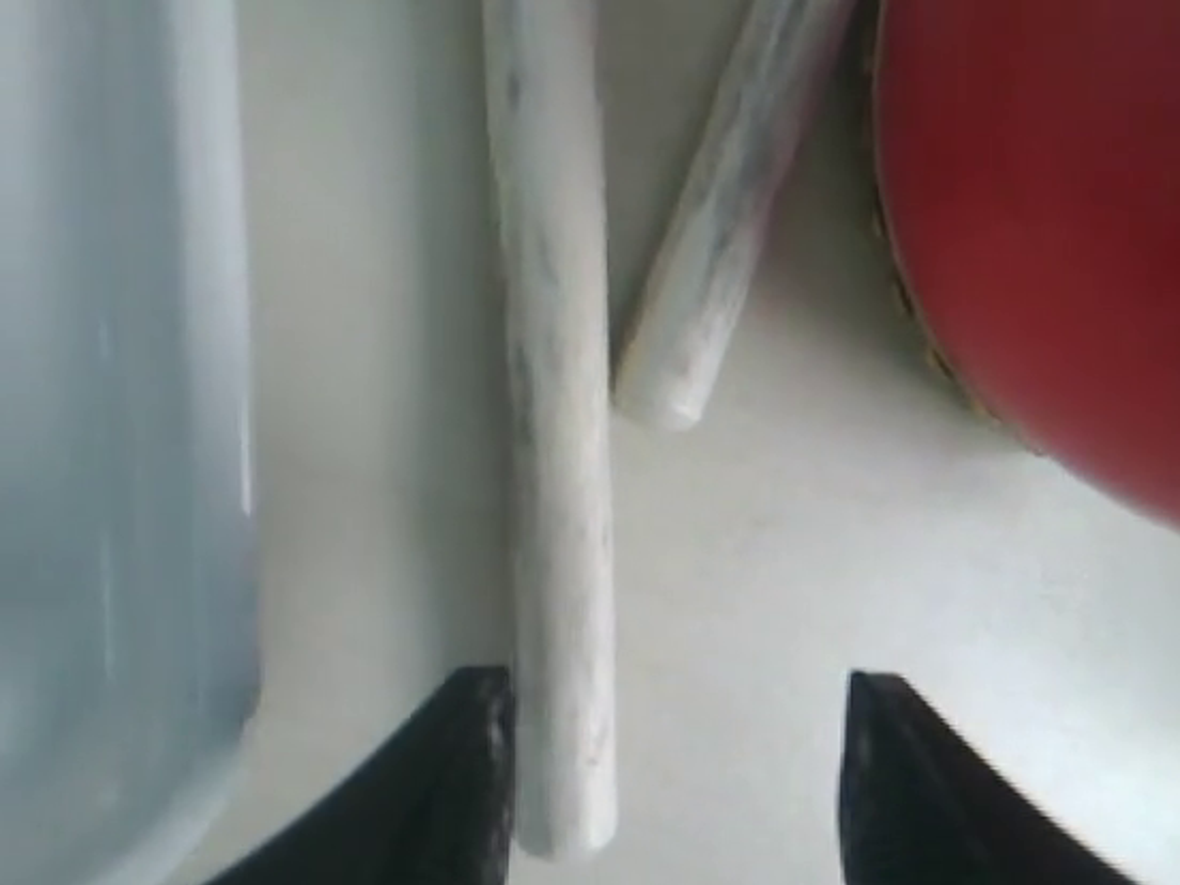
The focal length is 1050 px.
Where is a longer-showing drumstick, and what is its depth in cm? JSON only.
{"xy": [539, 41], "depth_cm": 13.4}
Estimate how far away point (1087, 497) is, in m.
0.193
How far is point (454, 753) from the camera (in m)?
0.093
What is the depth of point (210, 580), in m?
0.126
